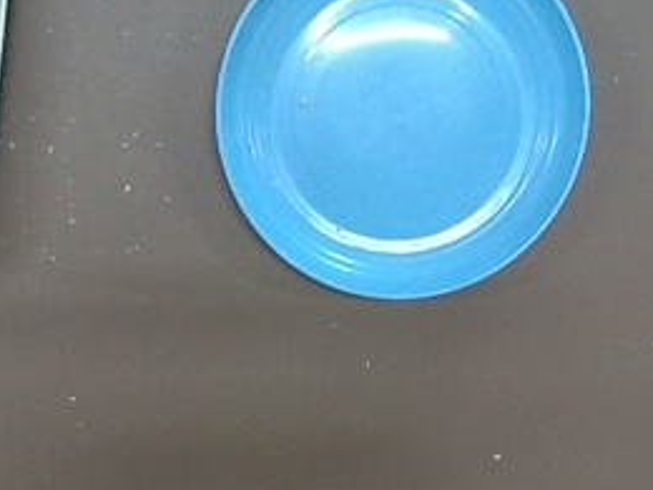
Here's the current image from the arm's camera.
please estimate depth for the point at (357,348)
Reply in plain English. About 57.0 cm.
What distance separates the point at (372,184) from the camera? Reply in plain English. The point at (372,184) sits about 54.7 cm away.
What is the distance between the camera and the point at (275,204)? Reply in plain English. 53.9 cm or so.
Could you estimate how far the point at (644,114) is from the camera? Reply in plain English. I'd say 56.2 cm.
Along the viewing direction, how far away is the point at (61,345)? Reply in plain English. It's about 55.6 cm away.
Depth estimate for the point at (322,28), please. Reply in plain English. 53.1 cm.
